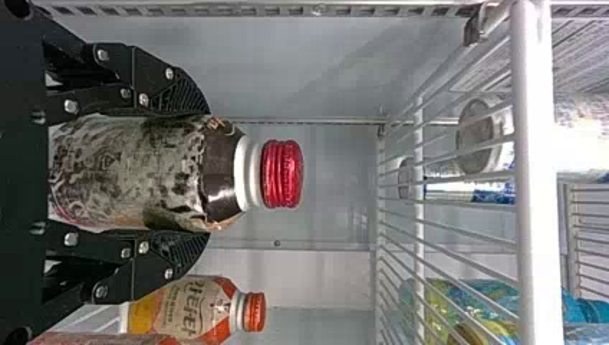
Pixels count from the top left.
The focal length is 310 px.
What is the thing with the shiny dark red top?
A bottle with a patterned label

Quick one: depth of the red-capped bottle at <144, 173>? Tell me briefly.
Depth: 0.142 meters.

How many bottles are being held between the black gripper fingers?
Just one bottle is held between the fingers.

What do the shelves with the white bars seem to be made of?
They seem to be made of white-coated metal wire.

Measure the straight-line distance from the spot at <134, 235> to the spot at <345, 324>. Tell me briefly.
Approximately 0.406 meters.

Between the red-capped bottle at <144, 173> and the spot at <61, 74>, how far is it? Tell me briefly.
Best guess: 0.049 meters.

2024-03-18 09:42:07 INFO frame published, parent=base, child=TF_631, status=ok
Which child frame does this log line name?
TF_631

